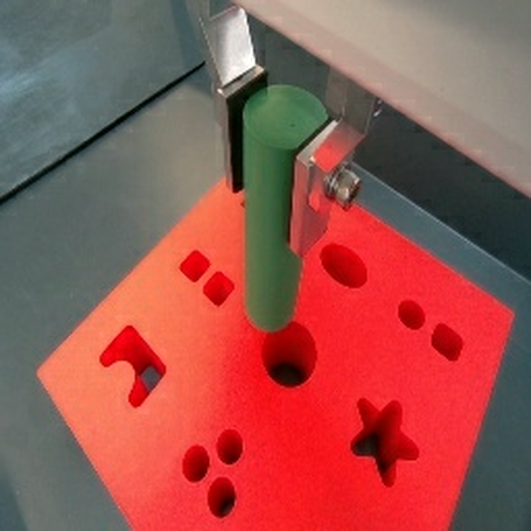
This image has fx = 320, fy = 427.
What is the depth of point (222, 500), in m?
0.189
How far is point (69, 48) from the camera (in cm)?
38.7
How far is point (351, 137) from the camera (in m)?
0.110
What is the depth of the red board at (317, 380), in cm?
20.3
